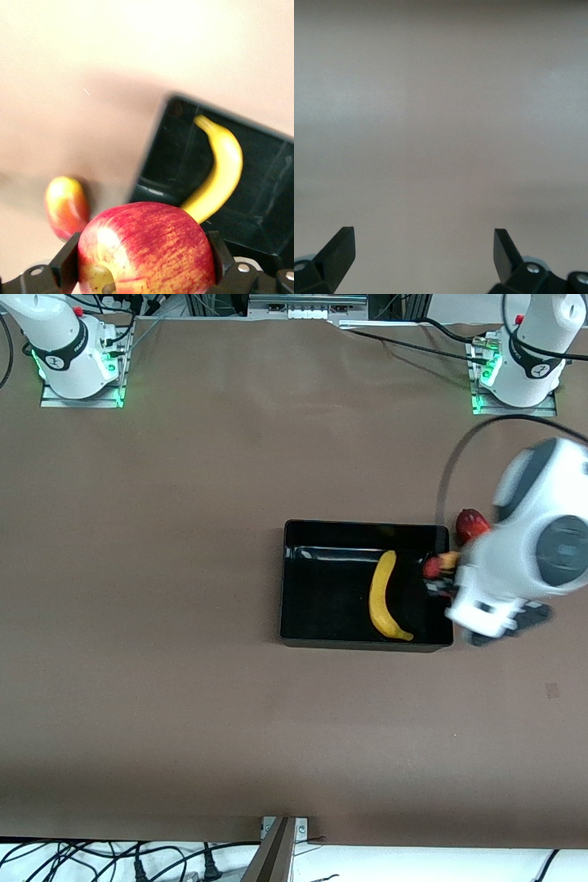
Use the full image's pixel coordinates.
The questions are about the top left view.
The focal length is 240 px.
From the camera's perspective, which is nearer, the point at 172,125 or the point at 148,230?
the point at 148,230

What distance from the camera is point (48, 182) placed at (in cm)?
42.3

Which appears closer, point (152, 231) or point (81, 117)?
point (152, 231)

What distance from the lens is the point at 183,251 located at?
109 millimetres

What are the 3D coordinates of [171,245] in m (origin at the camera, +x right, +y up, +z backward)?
(0.011, -0.046, -0.109)

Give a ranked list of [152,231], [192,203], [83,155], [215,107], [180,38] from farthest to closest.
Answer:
1. [83,155]
2. [192,203]
3. [215,107]
4. [180,38]
5. [152,231]

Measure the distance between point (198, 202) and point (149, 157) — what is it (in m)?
0.105

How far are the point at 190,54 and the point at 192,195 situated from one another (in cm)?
22.5

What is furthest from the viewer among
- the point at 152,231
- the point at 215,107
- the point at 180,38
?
the point at 215,107

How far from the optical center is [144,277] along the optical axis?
100mm

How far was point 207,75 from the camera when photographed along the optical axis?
0.330 m

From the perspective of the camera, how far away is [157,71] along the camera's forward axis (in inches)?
13.21

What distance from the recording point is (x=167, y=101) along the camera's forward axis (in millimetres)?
348

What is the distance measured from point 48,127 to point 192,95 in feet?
0.749

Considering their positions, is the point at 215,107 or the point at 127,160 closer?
the point at 215,107

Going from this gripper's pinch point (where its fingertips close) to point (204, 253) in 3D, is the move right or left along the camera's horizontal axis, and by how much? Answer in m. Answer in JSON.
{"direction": "right", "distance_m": 0.028}

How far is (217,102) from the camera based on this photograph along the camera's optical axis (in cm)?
34.3

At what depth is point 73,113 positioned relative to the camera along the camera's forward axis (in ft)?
1.219

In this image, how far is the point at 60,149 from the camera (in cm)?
39.7

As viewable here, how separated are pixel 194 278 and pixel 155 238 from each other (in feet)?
0.080

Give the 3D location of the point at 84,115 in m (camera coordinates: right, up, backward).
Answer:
(-0.095, 0.048, -0.371)

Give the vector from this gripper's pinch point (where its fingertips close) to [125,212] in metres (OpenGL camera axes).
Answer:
(-0.012, 0.029, 0.039)

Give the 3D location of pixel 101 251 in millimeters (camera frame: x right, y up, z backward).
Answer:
(-21, -49, -112)

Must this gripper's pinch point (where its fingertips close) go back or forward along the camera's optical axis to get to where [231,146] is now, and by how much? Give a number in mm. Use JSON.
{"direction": "forward", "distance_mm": 166}

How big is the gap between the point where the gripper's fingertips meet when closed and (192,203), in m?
0.222

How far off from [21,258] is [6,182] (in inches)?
7.09

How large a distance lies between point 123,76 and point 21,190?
276mm
